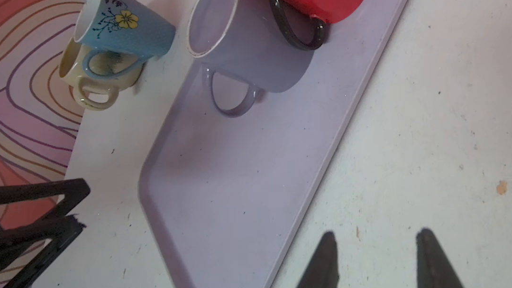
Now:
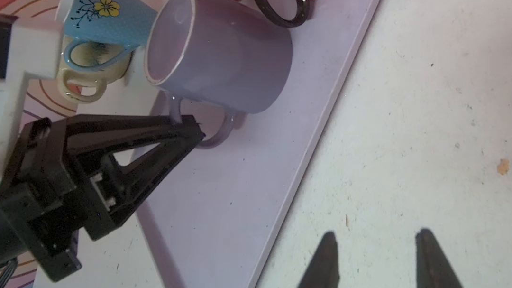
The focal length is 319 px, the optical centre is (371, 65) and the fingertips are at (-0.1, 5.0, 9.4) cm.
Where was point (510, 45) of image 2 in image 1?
[509, 80]
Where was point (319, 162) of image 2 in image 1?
[332, 176]
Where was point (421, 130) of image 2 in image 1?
[429, 151]
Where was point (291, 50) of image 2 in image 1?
[307, 68]
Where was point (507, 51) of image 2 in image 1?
[507, 84]
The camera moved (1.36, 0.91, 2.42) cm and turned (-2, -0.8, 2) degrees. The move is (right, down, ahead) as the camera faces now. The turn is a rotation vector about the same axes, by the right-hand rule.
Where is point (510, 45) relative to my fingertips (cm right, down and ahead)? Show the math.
In image 1: (509, 80)
Lens distortion: small, but non-square pixels can throw off triangulation
Depth ~ 18.3 cm
Right of the camera = (x - centre x) * depth / focal length = (510 - 371) * 18.3 / 319 = 8.0 cm
Down from the camera = (y - centre y) * depth / focal length = (45 - 65) * 18.3 / 319 = -1.1 cm
From the fingertips = (right, down, depth) - fingertips = (8.0, -1.1, 18.3) - (-0.1, 5.0, 9.4) = (8.1, -6.1, 8.9) cm
Would closing now pinch that exact spot? no
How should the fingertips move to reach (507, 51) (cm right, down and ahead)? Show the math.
In image 1: (507, 84)
Lens distortion: small, but non-square pixels can throw off triangulation
Depth ~ 18.3 cm
Right of the camera = (x - centre x) * depth / focal length = (507 - 371) * 18.3 / 319 = 7.8 cm
Down from the camera = (y - centre y) * depth / focal length = (51 - 65) * 18.3 / 319 = -0.8 cm
From the fingertips = (right, down, depth) - fingertips = (7.8, -0.8, 18.3) - (-0.1, 5.0, 9.4) = (7.9, -5.8, 8.9) cm
Would closing now pinch that exact spot? no
